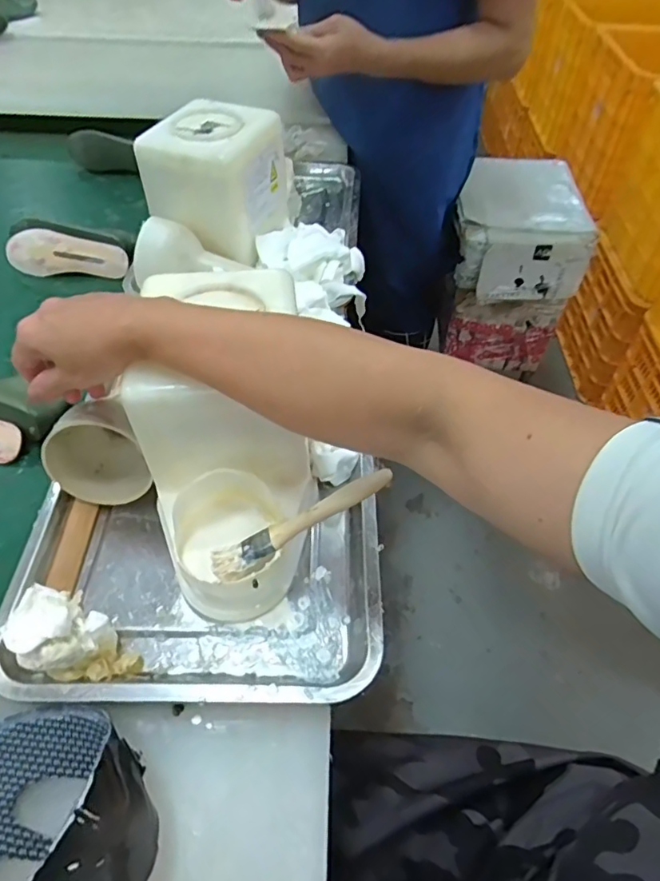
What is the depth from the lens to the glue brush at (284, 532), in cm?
40.0
